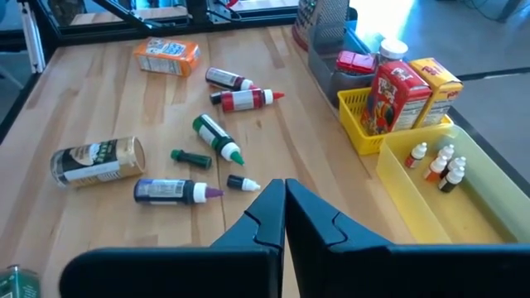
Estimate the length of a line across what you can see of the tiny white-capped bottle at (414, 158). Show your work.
Physical size ≈ 4.7 cm
Edges: (408, 167), (425, 142)
Size in the image = √((425 − 408)² + (167 − 142)²) = 30 px
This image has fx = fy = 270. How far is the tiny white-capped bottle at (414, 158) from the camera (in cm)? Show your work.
Depth = focal length × physical size / size in the image = 270 × 4.7 / 30 = 42.3 cm
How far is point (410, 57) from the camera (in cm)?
216.1
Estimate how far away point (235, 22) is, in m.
0.72
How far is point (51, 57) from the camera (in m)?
0.64
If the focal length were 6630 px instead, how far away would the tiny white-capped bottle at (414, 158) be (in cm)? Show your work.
Depth = focal length × physical size / size in the image = 6630 × 4.7 / 30 = 1038.7 cm
